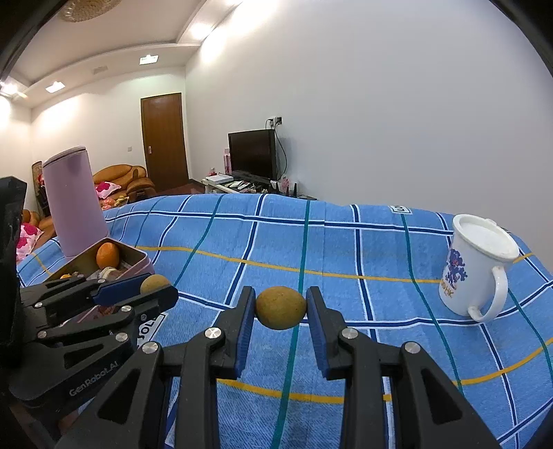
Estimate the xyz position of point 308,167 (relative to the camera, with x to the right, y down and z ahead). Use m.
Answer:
(0.229, -0.541, 1.568)

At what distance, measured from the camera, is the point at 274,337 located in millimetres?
183

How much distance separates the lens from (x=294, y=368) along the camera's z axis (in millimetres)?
153

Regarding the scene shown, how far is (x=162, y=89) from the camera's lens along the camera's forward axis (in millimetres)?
3011

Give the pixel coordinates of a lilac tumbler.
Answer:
[74, 204]

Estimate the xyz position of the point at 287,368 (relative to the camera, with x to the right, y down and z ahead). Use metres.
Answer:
(0.007, 0.108, 0.153)

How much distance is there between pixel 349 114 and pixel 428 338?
4.461 feet

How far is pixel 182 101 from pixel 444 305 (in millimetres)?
4807

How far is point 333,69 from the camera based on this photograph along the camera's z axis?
1065mm

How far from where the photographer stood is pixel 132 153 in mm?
3166

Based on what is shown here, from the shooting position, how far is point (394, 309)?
0.640 ft

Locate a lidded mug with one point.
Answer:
(479, 266)

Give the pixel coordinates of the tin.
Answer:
(137, 257)

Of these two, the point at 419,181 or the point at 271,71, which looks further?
the point at 271,71

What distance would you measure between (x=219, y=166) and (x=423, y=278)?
2.948 metres

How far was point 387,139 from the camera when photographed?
3.327ft

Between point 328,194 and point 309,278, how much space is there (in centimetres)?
134.3

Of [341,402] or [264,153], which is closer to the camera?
[341,402]

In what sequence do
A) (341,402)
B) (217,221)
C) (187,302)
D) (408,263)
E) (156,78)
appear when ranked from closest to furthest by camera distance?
(341,402) → (187,302) → (408,263) → (217,221) → (156,78)

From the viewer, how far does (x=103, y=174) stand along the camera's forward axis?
2.635m
